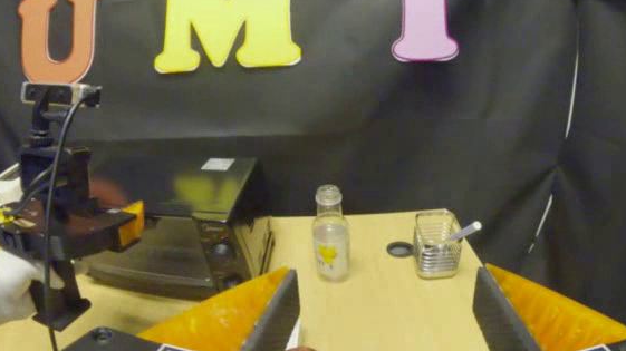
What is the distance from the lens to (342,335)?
1.558 feet

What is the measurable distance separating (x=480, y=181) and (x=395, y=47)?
0.460m

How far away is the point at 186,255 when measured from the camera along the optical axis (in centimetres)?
51.6

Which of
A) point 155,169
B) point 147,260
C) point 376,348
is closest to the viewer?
point 376,348

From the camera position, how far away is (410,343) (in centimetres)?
44.7

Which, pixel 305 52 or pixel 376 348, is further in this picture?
pixel 305 52

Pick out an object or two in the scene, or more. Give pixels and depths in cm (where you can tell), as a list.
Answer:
- oven (195,218): 47.2 cm
- small glass bottle (330,250)
- wire holder (435,244)

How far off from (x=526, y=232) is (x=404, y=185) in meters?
0.452

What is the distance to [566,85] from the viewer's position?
29.12 inches

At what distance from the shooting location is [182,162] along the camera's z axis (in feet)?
2.215

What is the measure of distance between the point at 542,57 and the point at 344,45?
50.7 cm

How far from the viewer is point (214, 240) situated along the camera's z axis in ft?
1.582

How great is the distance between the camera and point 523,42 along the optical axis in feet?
2.366

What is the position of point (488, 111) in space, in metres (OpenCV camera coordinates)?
(0.435, -0.176, 0.807)

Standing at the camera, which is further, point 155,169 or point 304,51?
point 304,51

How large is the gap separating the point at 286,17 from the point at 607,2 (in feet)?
2.519

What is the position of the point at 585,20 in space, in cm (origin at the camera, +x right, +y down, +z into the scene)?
(66.2, -42.8, 61.8)

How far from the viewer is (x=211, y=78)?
796 mm
